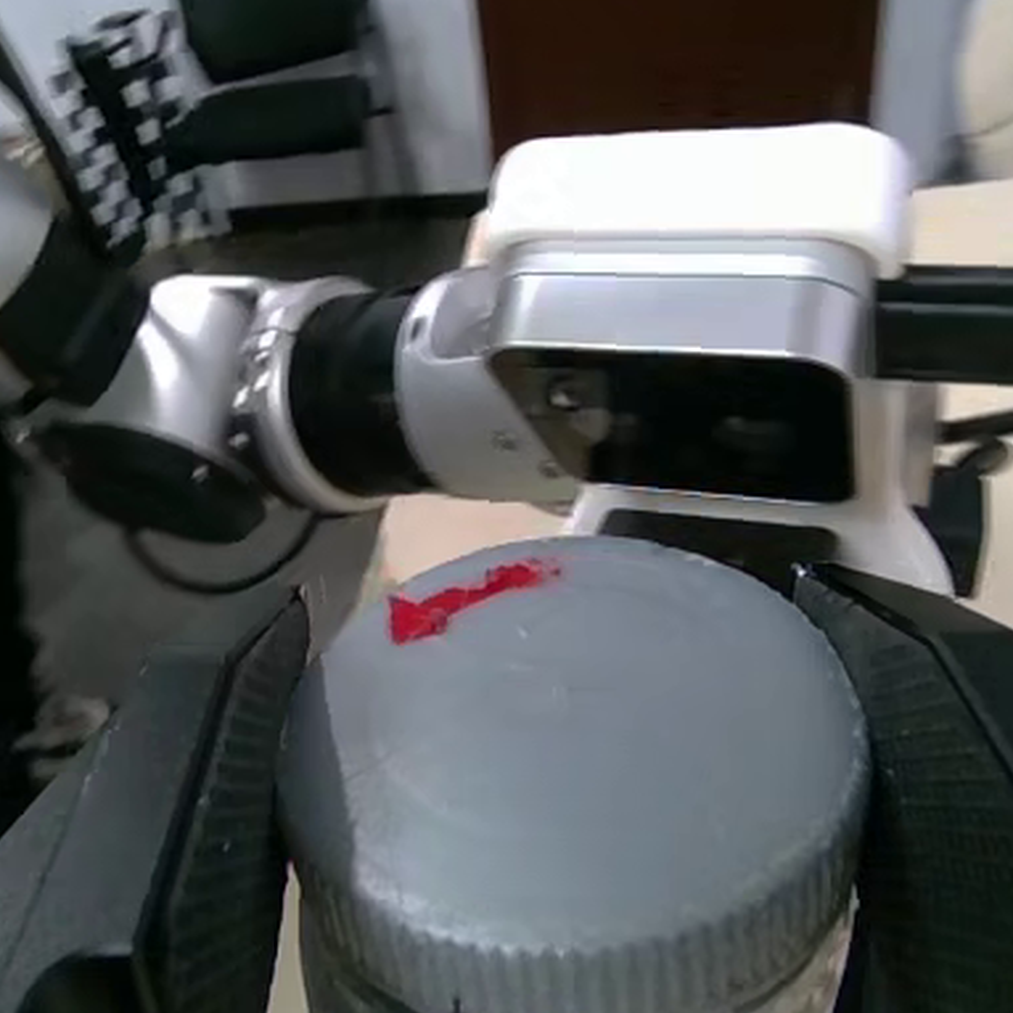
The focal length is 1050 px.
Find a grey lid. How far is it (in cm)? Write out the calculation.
Location: (575, 802)
Edge pixels: (283, 754), (861, 814)
Size in pixels = sqrt((861 - 283)**2 + (814 - 754)**2) = 581 px
Physical size ~ 4.4 cm
Depth = focal length * physical size / size in pixels = 1050 * 4.4 / 581 = 8.0 cm
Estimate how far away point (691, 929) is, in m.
0.067
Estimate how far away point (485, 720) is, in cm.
8.1
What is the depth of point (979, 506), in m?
0.202
